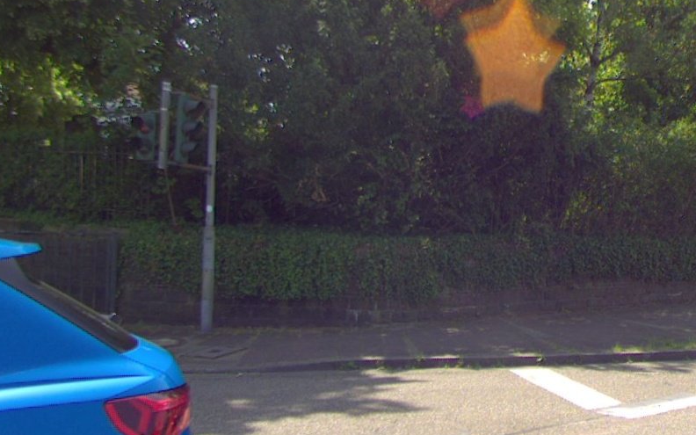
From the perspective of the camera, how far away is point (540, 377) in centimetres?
939

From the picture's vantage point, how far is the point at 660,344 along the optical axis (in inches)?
438

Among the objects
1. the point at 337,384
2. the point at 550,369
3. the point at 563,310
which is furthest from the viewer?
the point at 563,310

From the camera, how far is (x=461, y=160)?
14.2 m

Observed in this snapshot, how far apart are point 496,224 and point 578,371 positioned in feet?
20.6

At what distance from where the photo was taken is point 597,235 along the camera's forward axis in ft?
53.8

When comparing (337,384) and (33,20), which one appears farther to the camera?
(33,20)

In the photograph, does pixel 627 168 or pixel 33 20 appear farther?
pixel 627 168

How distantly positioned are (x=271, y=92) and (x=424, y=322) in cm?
446

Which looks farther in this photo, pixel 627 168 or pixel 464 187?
pixel 627 168

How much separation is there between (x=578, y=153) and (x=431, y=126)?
362 centimetres

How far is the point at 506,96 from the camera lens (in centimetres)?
1333

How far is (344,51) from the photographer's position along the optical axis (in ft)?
44.5

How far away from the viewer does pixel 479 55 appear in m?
13.7

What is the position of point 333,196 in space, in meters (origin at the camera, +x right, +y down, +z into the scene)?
(-0.23, -0.36, 15.85)

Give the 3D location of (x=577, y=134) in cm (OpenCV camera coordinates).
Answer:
(441, -155, 1642)

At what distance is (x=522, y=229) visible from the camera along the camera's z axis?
51.0ft

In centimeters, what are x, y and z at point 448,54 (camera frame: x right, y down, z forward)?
(160, -248, 1379)

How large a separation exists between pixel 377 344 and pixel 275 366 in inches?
62.5

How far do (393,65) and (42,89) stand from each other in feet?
57.3

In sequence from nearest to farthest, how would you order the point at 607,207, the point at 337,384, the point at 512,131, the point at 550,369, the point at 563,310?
1. the point at 337,384
2. the point at 550,369
3. the point at 512,131
4. the point at 563,310
5. the point at 607,207

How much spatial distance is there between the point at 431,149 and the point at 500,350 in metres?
5.19

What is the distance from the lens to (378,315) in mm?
13501
